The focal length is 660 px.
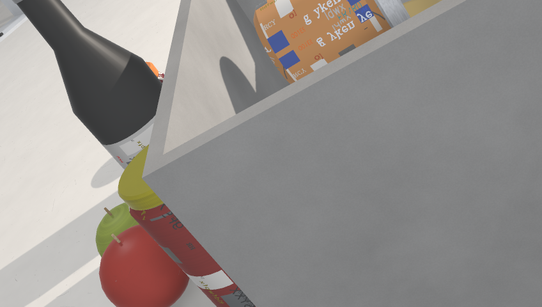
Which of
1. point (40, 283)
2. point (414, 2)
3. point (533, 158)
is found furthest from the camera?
point (40, 283)

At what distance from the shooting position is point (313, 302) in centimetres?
36.1

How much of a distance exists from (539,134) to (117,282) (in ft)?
1.267

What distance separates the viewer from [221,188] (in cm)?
31.7

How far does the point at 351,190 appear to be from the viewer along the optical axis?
32.0 cm

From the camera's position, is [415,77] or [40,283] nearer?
[415,77]

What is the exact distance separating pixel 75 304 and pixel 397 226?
1.574 ft

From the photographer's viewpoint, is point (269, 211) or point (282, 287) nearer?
point (269, 211)

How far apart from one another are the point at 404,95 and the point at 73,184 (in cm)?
75.5

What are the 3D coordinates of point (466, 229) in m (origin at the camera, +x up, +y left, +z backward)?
(-0.039, -0.100, -0.337)

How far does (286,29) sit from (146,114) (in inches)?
6.26

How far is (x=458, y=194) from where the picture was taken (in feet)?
1.063

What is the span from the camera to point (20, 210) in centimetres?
100.0

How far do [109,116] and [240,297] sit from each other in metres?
0.184

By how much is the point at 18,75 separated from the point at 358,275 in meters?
1.570

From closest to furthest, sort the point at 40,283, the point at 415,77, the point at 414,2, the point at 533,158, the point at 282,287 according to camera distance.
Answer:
the point at 415,77 < the point at 533,158 < the point at 282,287 < the point at 414,2 < the point at 40,283

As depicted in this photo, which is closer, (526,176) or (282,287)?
(526,176)

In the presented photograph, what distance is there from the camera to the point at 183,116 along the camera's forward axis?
36.6cm

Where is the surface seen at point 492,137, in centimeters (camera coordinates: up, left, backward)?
(0.8, -10.4, -30.7)

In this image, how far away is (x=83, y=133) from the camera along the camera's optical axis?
3.622ft

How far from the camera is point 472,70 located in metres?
0.287

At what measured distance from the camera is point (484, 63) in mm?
285

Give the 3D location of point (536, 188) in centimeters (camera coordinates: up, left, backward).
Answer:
(-1.8, -13.1, -32.4)
